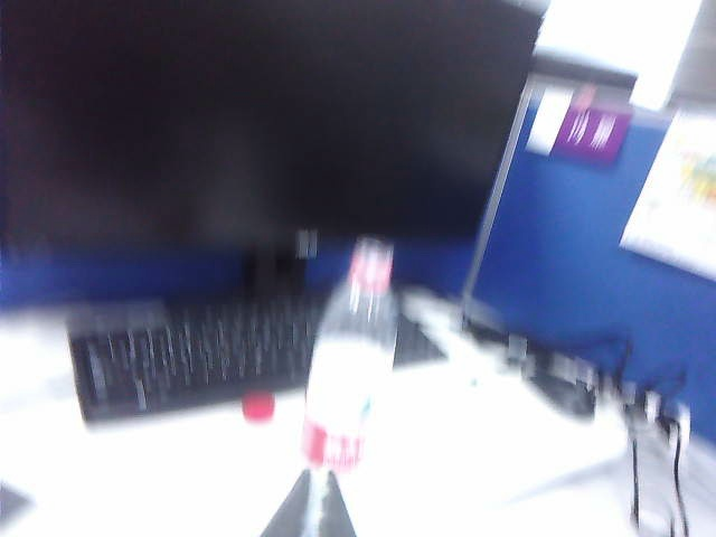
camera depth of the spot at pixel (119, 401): 44.3 centimeters.
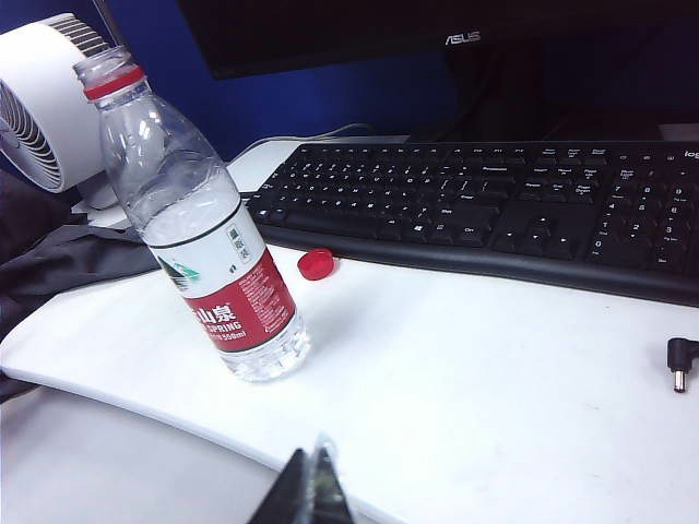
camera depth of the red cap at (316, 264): 44.6 centimeters.
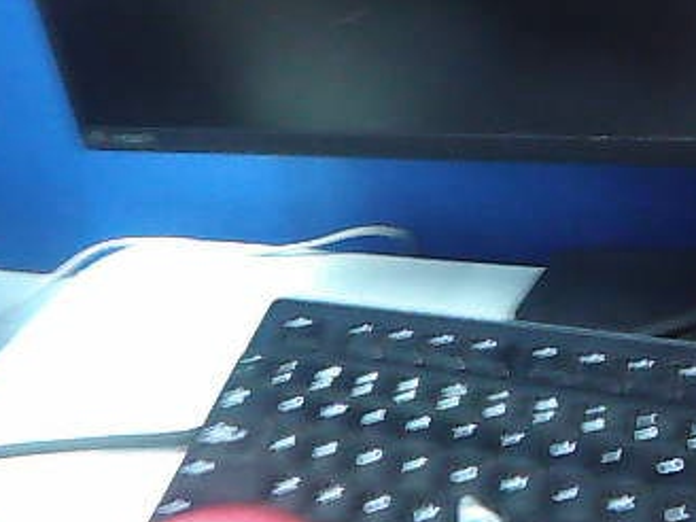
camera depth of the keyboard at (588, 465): 37.3 centimeters.
